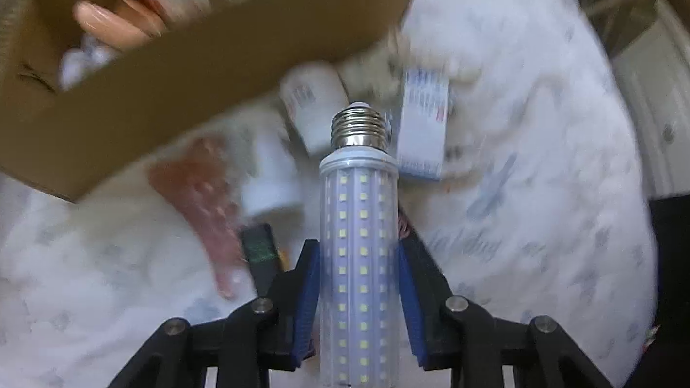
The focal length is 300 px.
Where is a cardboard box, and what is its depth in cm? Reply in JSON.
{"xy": [345, 4], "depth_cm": 14.2}
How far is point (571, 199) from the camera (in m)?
0.213
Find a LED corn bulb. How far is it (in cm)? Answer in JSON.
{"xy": [358, 176], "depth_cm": 11.4}
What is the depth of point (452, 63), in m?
0.236
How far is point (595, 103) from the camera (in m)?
0.263
